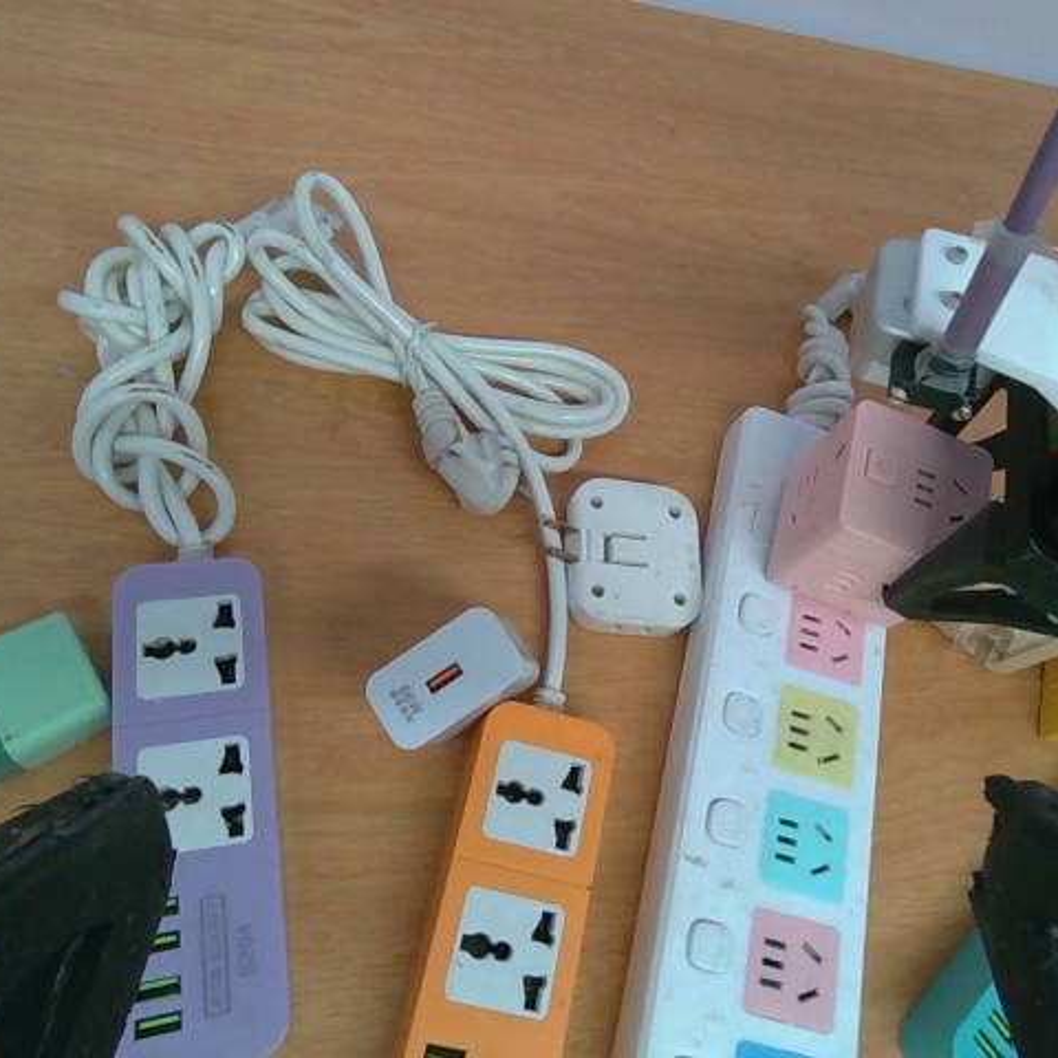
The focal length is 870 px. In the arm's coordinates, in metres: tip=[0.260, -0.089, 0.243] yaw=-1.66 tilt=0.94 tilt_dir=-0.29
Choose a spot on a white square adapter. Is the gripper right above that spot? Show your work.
White square adapter: pixel (472, 662)
Spot straight below the gripper: (385, 910)
Offset right in the image ≈ 0.015 m
Offset up in the image ≈ 0.074 m
Image right, in the arm's axes = (cos(yaw), sin(yaw)) = (cos(-1.66), sin(-1.66)) = (-0.089, -0.996)
Image up, in the arm's axes = (-sin(yaw), cos(yaw)) = (0.996, -0.089)
Move = offset right × image right + offset up × image up = 0.015 × (-0.089, -0.996) + 0.074 × (0.996, -0.089) = (0.072, -0.022) m
Goal = tip + move = (0.260, -0.089) + (0.072, -0.022) = (0.332, -0.111) m
Distance to move = √(0.072² + (-0.022)²) = 0.075 m
Lined up (within 0.02 m)? 0.075 ≥ 0.02, so no
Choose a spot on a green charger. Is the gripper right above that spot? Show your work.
Green charger: pixel (23, 695)
Spot straight below the gripper: (385, 910)
Offset right in the image ≈ -0.125 m
Offset up in the image ≈ 0.059 m
Image right, in the arm's axes = (cos(yaw), sin(yaw)) = (cos(-1.66), sin(-1.66)) = (-0.089, -0.996)
Image up, in the arm's axes = (-sin(yaw), cos(yaw)) = (0.996, -0.089)
Move = offset right × image right + offset up × image up = -0.125 × (-0.089, -0.996) + 0.059 × (0.996, -0.089) = (0.070, 0.119) m
Goal = tip + move = (0.260, -0.089) + (0.070, 0.119) = (0.330, 0.030) m
Distance to move = √(0.070² + 0.119²) = 0.138 m
Lined up (within 0.02 m)? 0.138 ≥ 0.02, so no
